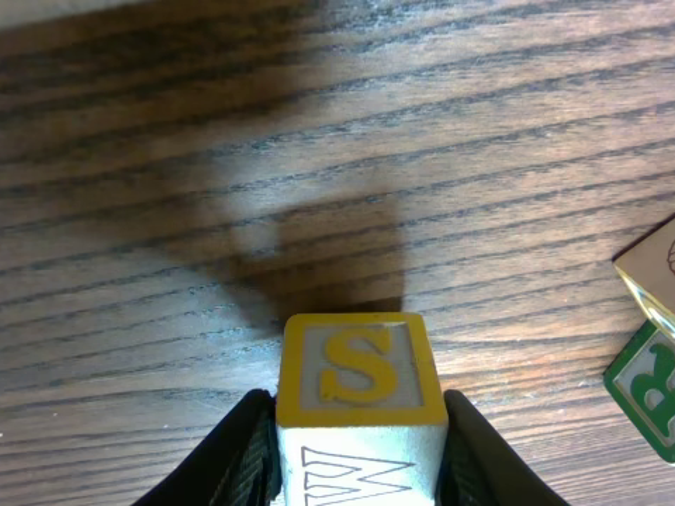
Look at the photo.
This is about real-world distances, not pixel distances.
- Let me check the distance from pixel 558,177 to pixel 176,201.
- 0.078 m
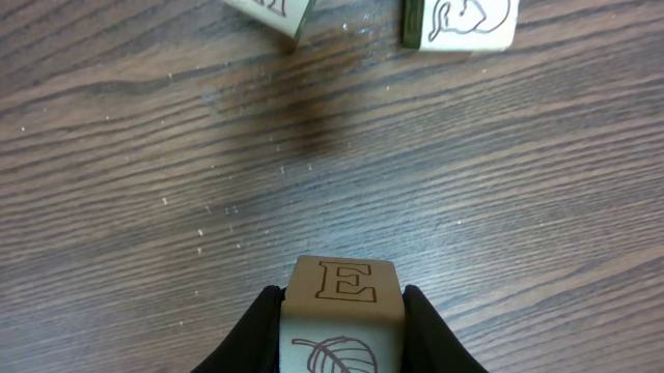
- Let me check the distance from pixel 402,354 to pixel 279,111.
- 0.105 m
